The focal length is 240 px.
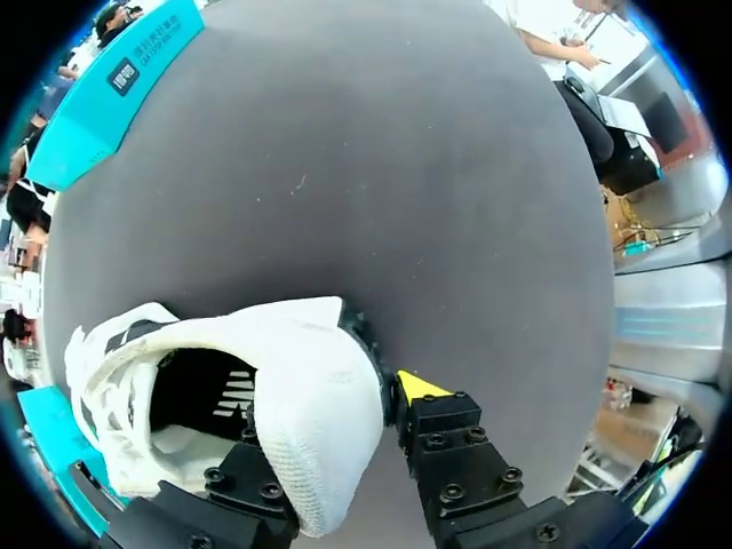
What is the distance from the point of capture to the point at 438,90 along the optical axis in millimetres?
176

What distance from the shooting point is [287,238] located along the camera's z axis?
0.159 metres

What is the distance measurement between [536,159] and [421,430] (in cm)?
25.3

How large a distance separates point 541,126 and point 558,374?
0.880ft

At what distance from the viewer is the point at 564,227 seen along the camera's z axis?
0.556ft

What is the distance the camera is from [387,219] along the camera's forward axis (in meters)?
0.162

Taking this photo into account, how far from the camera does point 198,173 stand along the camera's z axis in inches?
6.31

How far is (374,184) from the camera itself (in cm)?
16.4

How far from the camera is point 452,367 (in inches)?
6.13

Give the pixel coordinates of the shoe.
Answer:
(206,389)

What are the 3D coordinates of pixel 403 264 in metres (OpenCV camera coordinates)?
(0.026, -0.010, 0.160)

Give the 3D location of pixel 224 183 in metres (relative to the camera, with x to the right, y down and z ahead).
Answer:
(-0.112, -0.077, 0.160)

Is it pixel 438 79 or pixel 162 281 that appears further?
pixel 438 79

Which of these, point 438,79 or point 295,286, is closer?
point 295,286

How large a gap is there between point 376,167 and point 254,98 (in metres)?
0.149

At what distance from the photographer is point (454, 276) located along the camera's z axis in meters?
0.161

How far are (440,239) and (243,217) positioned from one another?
0.473 ft
